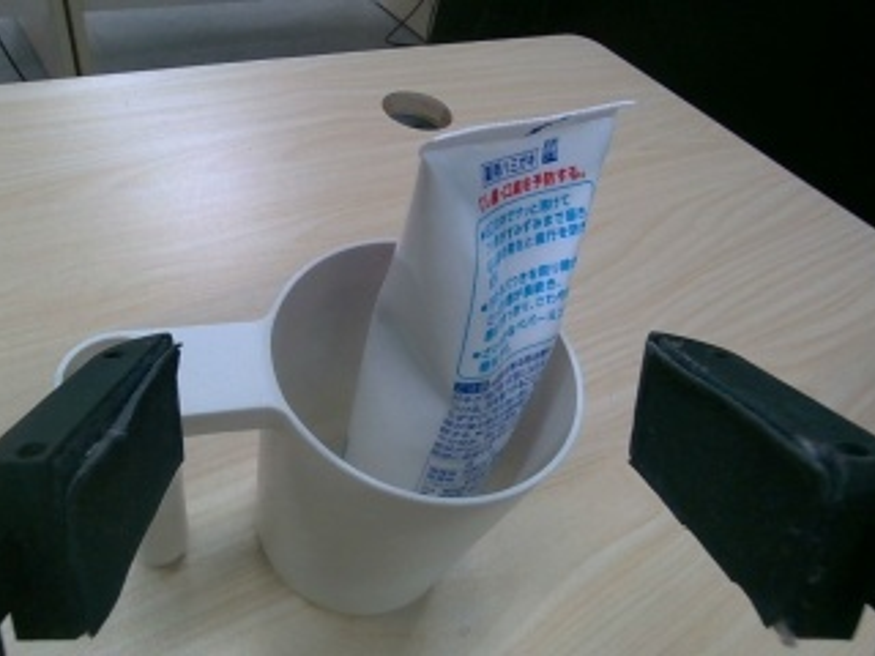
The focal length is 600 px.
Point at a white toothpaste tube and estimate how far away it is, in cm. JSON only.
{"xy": [471, 296], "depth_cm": 11.2}
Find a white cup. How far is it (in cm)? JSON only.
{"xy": [365, 539], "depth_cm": 13.5}
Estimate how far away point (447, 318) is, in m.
0.116
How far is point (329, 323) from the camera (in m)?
0.169
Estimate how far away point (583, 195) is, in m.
0.119
